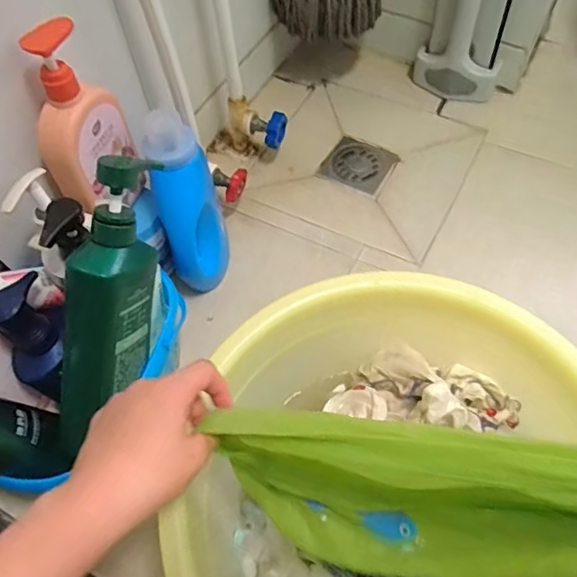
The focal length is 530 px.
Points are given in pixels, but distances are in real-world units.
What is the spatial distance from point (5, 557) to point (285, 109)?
31.06 inches

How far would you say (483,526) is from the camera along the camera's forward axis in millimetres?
338

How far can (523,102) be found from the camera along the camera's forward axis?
2.903 ft

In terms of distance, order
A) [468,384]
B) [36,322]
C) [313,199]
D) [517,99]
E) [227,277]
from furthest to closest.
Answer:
[517,99] > [313,199] > [227,277] > [468,384] > [36,322]

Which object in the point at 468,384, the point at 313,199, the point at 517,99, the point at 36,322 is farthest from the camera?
the point at 517,99

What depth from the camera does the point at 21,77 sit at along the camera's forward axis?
0.509 m

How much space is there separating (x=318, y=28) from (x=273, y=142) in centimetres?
19.4

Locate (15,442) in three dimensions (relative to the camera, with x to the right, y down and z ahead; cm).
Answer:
(-24.1, 13.6, 46.8)

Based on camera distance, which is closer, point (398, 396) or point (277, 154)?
point (398, 396)

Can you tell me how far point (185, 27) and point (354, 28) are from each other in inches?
10.60

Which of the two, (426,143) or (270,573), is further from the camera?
(426,143)

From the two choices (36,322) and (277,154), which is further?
(277,154)

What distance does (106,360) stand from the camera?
46.1 centimetres

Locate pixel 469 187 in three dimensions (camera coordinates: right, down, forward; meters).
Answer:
(0.272, -0.152, 0.798)

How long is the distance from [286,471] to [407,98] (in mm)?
728

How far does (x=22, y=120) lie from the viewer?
0.530 meters

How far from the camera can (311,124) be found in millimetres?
890

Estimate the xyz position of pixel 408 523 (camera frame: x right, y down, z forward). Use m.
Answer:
(0.083, 0.162, 0.364)

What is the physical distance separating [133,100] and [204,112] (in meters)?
0.189

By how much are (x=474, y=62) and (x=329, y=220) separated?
0.355 m

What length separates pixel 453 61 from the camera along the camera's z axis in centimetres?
84.5

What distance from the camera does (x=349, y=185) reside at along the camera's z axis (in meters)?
0.823

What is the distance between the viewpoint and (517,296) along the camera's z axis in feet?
2.267
